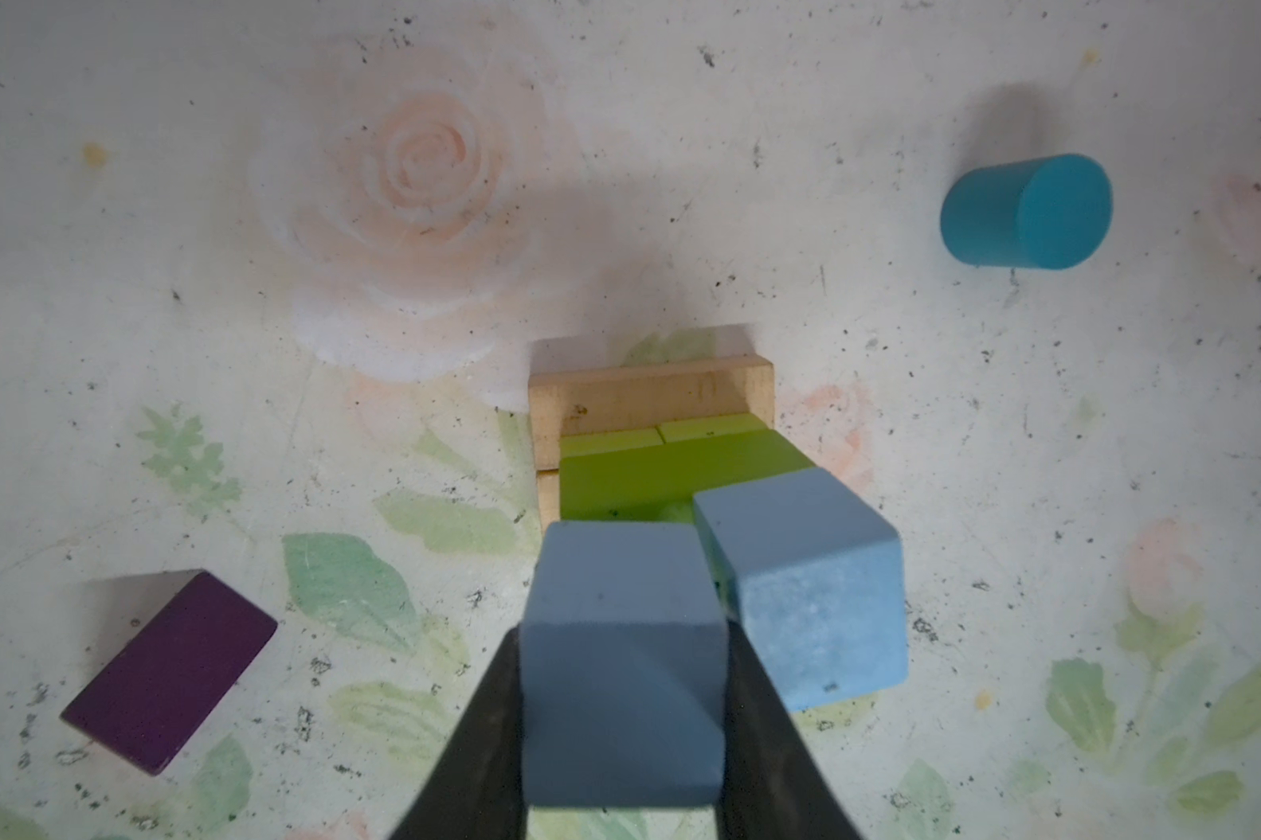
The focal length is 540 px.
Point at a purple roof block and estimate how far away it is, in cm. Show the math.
Pixel: (162, 685)
Edge pixels: (132, 639), (213, 707)
Apparent size = sqrt((213 - 132)**2 + (707 - 639)**2) = 106 px
Real size ~ 2.9 cm
Depth = focal length * real size / apparent size = 540 * 2.9 / 106 = 14.8 cm
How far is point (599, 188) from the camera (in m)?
0.163
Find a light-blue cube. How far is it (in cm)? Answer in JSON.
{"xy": [804, 552], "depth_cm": 9.2}
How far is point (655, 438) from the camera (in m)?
0.153
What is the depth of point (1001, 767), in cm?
22.4
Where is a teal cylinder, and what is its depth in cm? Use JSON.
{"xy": [1022, 214], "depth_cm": 14.8}
